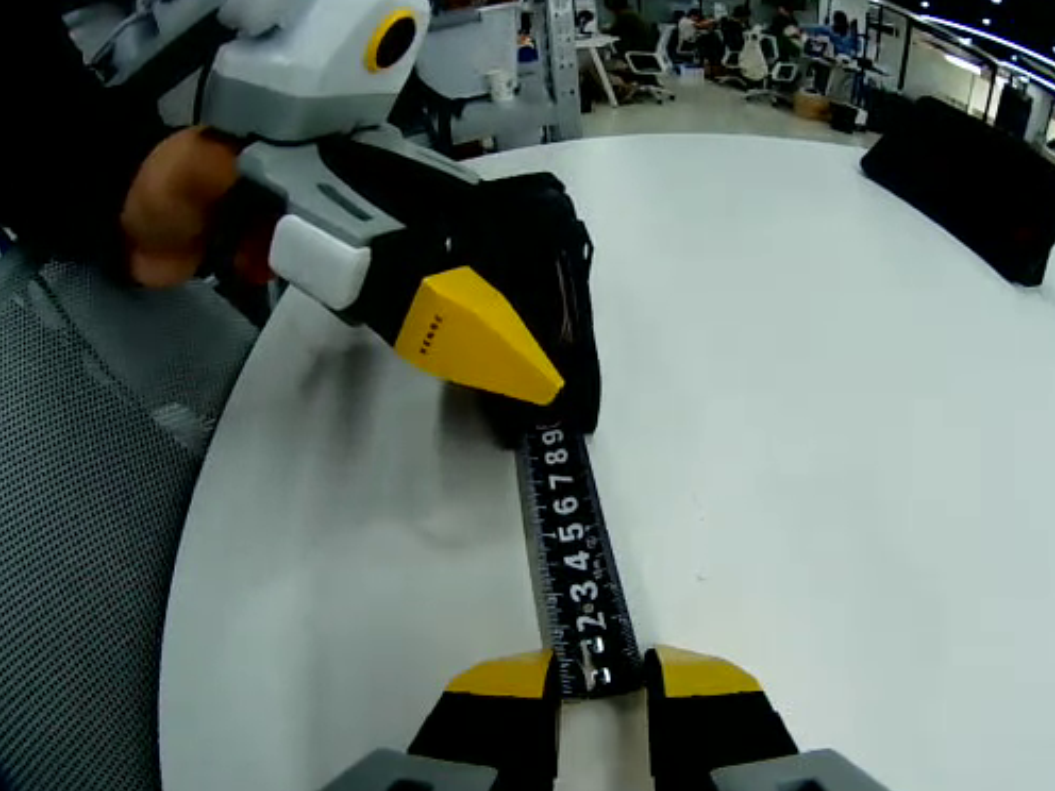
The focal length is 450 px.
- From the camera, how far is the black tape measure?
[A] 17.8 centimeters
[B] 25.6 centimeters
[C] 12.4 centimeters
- C
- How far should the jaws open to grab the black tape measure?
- 2.4 centimeters
